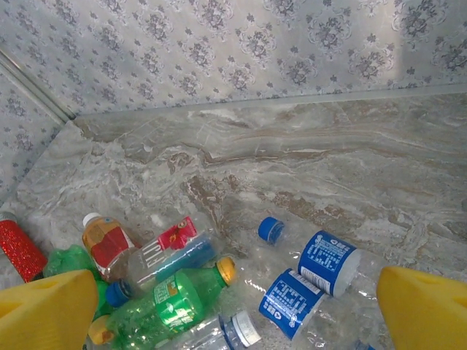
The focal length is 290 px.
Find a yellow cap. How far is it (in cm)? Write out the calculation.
Pixel: (226, 265)
Edge pixels: (222, 258), (234, 281)
Size in pixels = sqrt((234 - 222)**2 + (281 - 258)**2) = 26 px
True size ~ 2.9 cm
Distance = focal length * true size / size in pixels = 290 * 2.9 / 26 = 32.3 cm
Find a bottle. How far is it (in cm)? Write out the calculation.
Pixel: (177, 304)
Edge pixels: (160, 283), (187, 328)
Size in pixels = sqrt((187 - 160)**2 + (328 - 283)**2) = 52 px
True size ~ 5.7 cm
Distance = focal length * true size / size in pixels = 290 * 5.7 / 52 = 31.8 cm
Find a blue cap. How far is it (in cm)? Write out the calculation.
Pixel: (270, 230)
Edge pixels: (265, 240), (275, 219)
Size in pixels = sqrt((275 - 265)**2 + (240 - 219)**2) = 23 px
True size ~ 2.8 cm
Distance = focal length * true size / size in pixels = 290 * 2.8 / 23 = 35.3 cm
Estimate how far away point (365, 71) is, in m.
0.464
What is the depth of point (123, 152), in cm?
59.7
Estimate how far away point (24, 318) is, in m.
0.064
